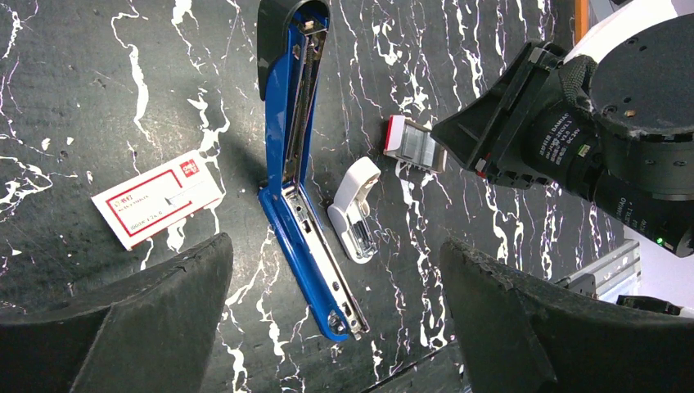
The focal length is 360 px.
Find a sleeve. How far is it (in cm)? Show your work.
Position in the image: (579, 80)
Edges: (572, 107), (579, 55)
Apparent span = √((579 − 572)² + (107 − 55)²) = 52 px
Physical span ≈ 3.2 cm
Depth = focal length × physical span / apparent span = 360 × 3.2 / 52 = 22.2 cm
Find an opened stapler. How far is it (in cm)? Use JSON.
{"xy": [290, 164], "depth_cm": 23.8}
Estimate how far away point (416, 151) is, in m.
0.36
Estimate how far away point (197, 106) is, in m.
0.25
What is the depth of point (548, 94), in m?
0.23
